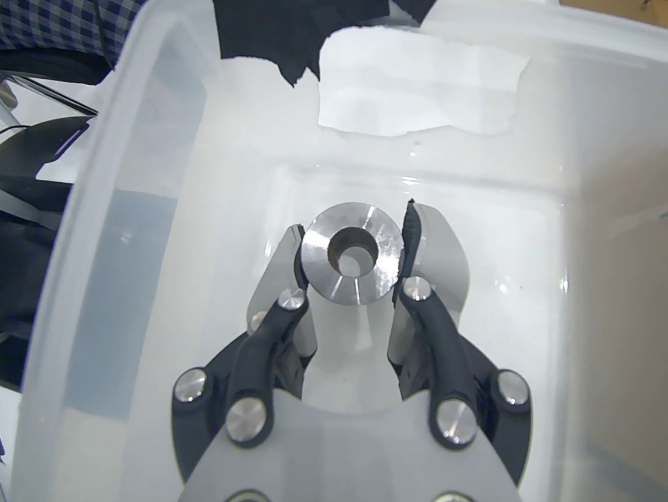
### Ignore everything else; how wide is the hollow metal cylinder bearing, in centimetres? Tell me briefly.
The physical width of the hollow metal cylinder bearing comes out to 3.7 cm.

